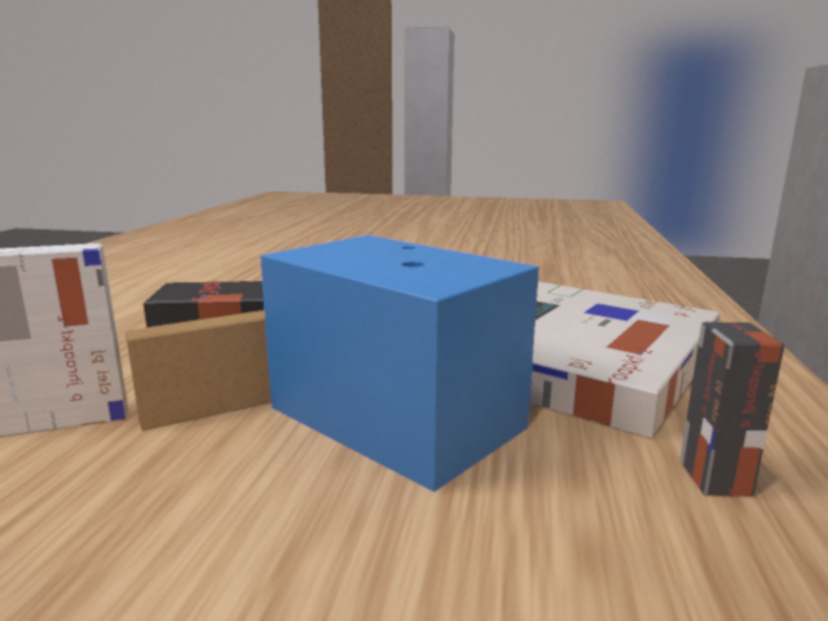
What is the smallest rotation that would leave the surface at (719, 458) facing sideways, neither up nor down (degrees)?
approximately 0°
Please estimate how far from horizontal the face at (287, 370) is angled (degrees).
approximately 90°
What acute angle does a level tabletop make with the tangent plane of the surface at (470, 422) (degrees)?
approximately 90°
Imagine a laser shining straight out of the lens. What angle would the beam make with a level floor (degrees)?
approximately 18°
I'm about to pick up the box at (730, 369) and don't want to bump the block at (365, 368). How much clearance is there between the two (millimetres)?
approximately 61 millimetres
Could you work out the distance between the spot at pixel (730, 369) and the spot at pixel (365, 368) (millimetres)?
approximately 126 millimetres
